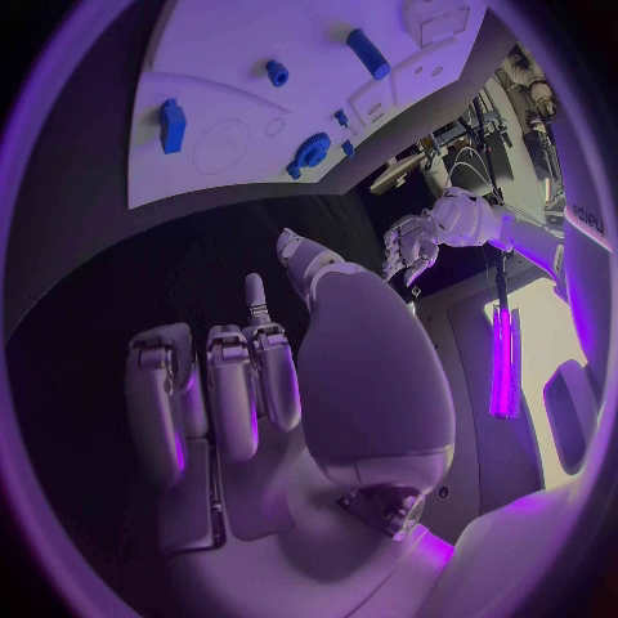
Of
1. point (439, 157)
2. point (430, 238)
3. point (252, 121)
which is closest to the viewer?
point (252, 121)

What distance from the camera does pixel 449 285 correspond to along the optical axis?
81.83 inches

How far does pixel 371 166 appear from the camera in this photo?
0.508 meters

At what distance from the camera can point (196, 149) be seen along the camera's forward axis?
0.119 meters

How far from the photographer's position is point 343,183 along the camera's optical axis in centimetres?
54.2

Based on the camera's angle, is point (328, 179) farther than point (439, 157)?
No

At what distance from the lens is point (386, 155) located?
464mm

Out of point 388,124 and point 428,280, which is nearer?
point 388,124

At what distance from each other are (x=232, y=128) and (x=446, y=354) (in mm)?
2201

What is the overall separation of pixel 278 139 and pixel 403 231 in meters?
0.308

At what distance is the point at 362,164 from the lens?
0.445 metres

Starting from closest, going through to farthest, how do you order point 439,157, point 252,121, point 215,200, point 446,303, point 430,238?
1. point 252,121
2. point 215,200
3. point 430,238
4. point 439,157
5. point 446,303

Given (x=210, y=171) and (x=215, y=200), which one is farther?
(x=215, y=200)

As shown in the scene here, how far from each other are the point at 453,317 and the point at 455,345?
0.424 m

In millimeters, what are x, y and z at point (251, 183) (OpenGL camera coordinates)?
(-84, 160, -244)

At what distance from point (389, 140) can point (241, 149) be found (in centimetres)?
42.6

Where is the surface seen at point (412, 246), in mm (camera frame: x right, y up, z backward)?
(244, 111, -337)

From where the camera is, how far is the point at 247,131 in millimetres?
141

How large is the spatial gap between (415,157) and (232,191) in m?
1.555

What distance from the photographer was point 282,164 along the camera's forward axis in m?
0.241

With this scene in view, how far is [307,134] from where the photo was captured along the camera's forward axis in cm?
20.1

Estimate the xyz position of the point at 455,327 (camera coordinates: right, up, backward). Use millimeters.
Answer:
(1821, -187, -1625)

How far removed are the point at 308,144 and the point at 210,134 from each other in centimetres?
14.9
